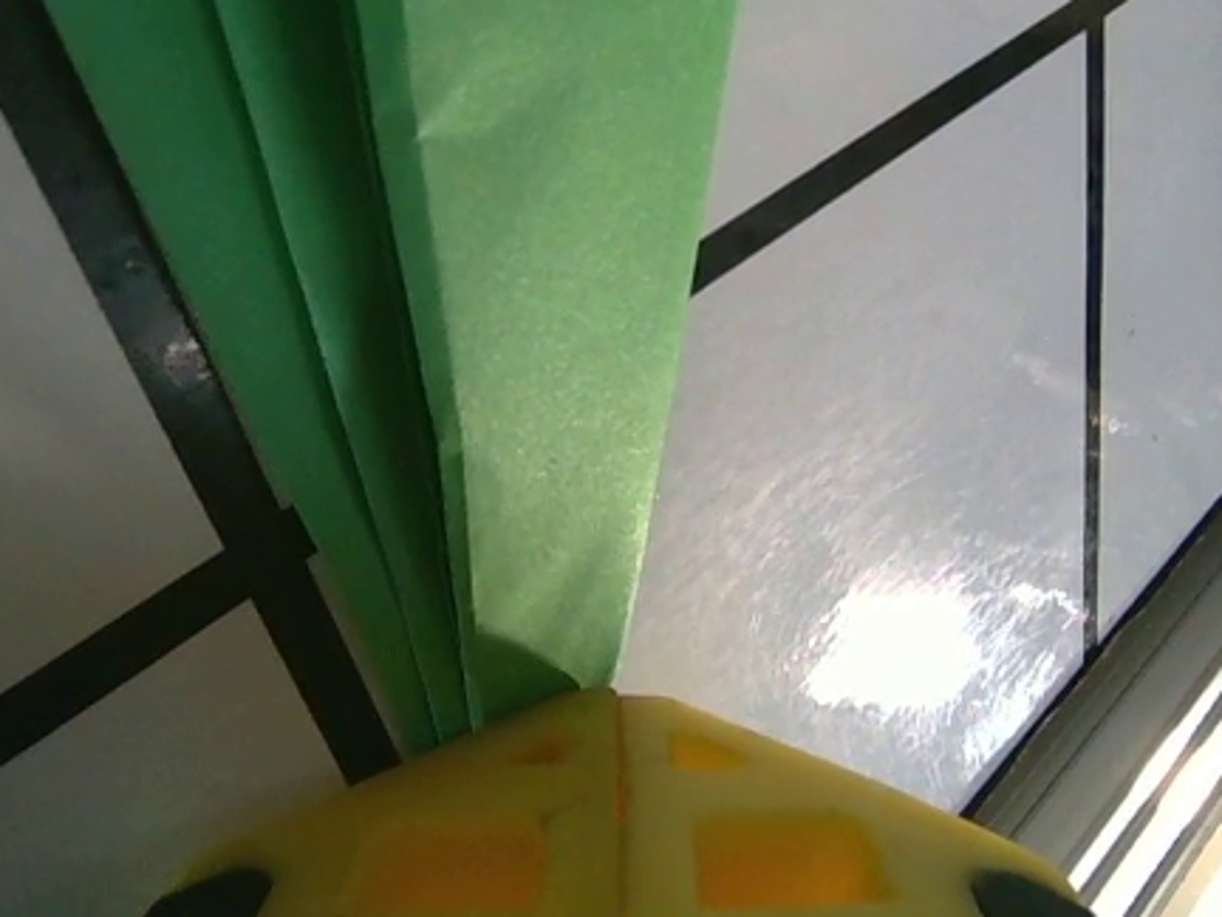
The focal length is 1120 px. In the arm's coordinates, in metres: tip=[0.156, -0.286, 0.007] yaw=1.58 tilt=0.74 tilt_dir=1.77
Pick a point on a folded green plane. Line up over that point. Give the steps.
Folded green plane: at (533, 89)
Where the gripper would land: (591, 745)
Offset right in the image ≈ -0.010 m
Offset up in the image ≈ 0.055 m
Image right, in the arm's axes = (cos(yaw), sin(yaw)) = (cos(1.58), sin(1.58)) = (-0.009, 1.000)
Image up, in the arm's axes = (-sin(yaw), cos(yaw)) = (-1.000, -0.009)
Move = offset right * image right + offset up * image up = -0.010 * (-0.009, 1.000) + 0.055 * (-1.000, -0.009) = (-0.055, -0.010) m
Target = tip + move = (0.156, -0.286) + (-0.055, -0.010) = (0.101, -0.296) m
Distance to move = sqrt((-0.055)^2 + (-0.010)^2) = 0.056 m
Lined up to begin with (within 0.02 m)? 0.056 >= 0.02, so no
